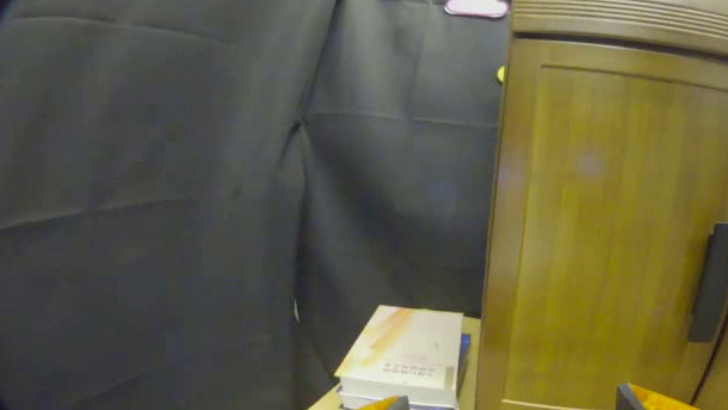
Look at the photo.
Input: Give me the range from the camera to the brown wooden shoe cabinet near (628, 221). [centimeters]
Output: Roughly 32.5 cm.
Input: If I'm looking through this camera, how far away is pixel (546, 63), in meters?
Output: Approximately 0.348 m.
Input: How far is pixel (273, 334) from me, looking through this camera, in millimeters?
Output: 910 mm.
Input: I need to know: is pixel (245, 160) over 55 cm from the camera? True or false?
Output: True.
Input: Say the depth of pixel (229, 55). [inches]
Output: Roughly 30.6 in.
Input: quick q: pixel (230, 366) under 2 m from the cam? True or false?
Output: True.
